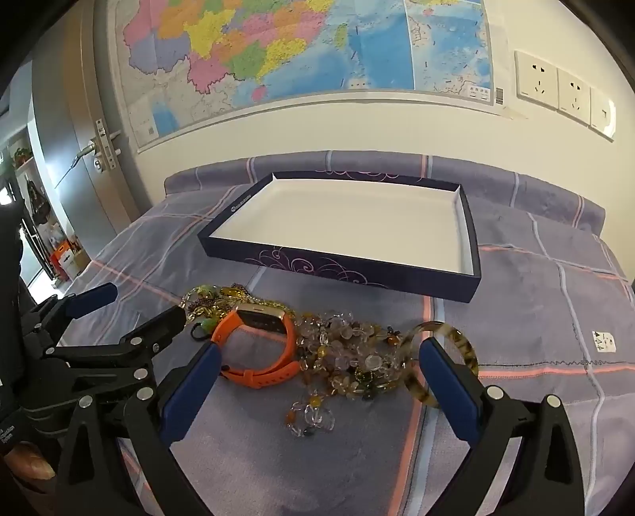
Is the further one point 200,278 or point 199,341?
point 200,278

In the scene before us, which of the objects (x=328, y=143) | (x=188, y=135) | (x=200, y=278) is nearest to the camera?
(x=200, y=278)

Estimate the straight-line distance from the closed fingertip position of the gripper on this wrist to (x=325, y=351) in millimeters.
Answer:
28

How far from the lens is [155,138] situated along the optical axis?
49.1cm

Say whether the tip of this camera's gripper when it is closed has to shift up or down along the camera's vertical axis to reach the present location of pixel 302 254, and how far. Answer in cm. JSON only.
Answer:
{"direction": "up", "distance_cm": 5.5}

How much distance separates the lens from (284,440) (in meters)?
0.125

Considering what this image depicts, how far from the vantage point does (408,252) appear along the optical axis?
23.6 centimetres

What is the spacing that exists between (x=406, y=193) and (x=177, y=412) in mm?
341

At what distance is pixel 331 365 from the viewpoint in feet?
0.495

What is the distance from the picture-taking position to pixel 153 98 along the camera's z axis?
0.398 m

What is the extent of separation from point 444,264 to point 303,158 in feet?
1.048

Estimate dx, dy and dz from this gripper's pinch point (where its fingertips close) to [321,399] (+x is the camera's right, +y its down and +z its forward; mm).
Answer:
(0, 43, 13)

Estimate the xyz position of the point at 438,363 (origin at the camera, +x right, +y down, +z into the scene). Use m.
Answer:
(0.049, 0.036, 0.086)

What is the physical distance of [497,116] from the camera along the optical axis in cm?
24.8

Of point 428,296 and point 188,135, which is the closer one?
point 428,296

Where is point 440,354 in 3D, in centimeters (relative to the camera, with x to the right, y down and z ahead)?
(5.0, 3.3, 8.7)

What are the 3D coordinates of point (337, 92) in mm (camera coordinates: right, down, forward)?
(31, -303, 321)

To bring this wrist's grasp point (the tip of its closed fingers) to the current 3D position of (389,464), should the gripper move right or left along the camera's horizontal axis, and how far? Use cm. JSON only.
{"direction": "right", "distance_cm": 3.9}

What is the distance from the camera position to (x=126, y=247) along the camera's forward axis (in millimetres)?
345

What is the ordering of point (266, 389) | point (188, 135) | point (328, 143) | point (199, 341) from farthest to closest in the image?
point (188, 135), point (328, 143), point (199, 341), point (266, 389)

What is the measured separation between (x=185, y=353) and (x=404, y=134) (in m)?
0.425

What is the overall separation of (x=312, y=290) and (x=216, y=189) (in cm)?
35.3

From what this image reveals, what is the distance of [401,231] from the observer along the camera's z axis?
0.261m

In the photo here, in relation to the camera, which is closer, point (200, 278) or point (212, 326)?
point (212, 326)

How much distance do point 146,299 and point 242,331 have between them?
0.497ft

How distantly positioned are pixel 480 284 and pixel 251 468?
23.6 cm

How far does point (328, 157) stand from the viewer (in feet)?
1.287
